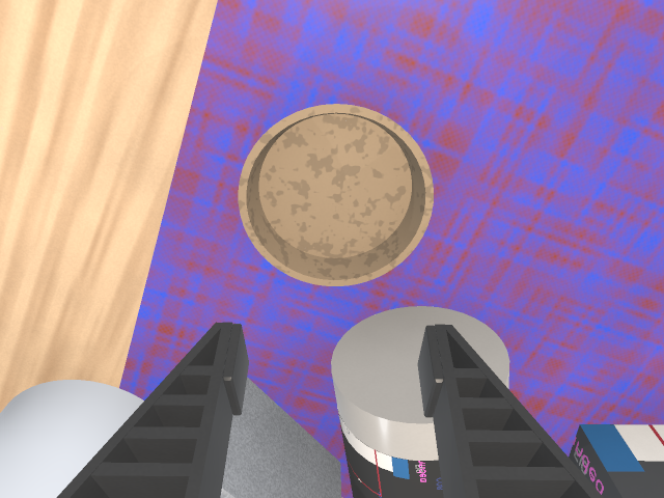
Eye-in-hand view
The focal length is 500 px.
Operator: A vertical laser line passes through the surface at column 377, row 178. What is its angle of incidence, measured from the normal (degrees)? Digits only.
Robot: 0
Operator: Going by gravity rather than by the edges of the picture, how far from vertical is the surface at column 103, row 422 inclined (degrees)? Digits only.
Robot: 2
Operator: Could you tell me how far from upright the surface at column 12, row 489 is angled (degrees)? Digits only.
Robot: 1
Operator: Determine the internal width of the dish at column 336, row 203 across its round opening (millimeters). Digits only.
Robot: 56
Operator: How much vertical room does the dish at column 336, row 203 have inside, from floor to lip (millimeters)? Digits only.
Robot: 11
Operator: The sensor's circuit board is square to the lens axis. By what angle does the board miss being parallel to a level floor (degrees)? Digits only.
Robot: 27
